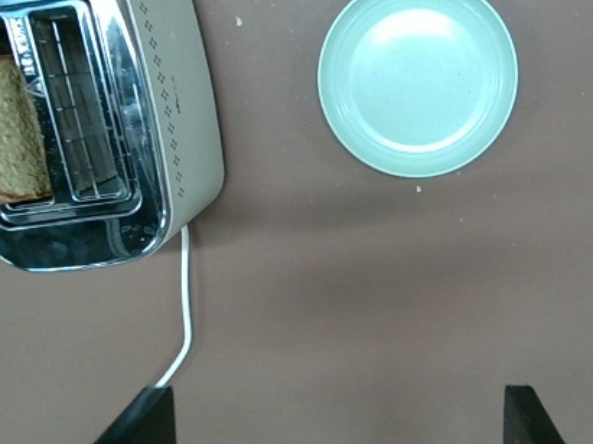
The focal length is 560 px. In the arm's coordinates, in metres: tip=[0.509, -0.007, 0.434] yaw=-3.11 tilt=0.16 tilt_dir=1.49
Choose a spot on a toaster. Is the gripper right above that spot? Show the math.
Toaster: pixel (98, 28)
Spot straight below the gripper: (373, 143)
Offset right in the picture ≈ -0.187 m
Offset up in the picture ≈ 0.117 m
Picture right, in the arm's axes = (cos(yaw), sin(yaw)) = (cos(-3.11), sin(-3.11)) = (-1.000, -0.032)
Picture up, in the arm's axes = (-sin(yaw), cos(yaw)) = (0.032, -1.000)
Move = offset right × picture right + offset up × picture up = -0.187 × (-1.000, -0.032) + 0.117 × (0.032, -1.000) = (0.191, -0.111) m
Goal = tip + move = (0.509, -0.007) + (0.191, -0.111) = (0.700, -0.118) m
Distance to move = √(0.191² + (-0.111)²) = 0.221 m
Lined up (within 0.02 m)? 0.221 ≥ 0.02, so no
